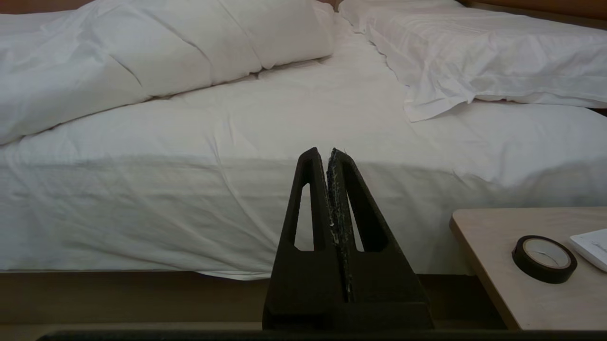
depth from camera for the spot at pixel [389, 34]
Options: 254.4cm | 121.7cm | 84.1cm | 176.0cm
84.1cm
The spot at pixel [453, 31] is how far from the camera?
Options: 110.2cm | 31.4cm | 58.9cm
58.9cm
Straight-line distance, the spot at pixel [109, 137] to the spot at pixel [256, 44]?
Options: 34.1cm | 12.9cm | 55.4cm | 21.0cm
34.1cm
what is distance between the spot at pixel [216, 22] and the spot at pixel [389, 34]
Options: 224.1cm | 103.6cm | 484.9cm | 47.9cm
47.9cm
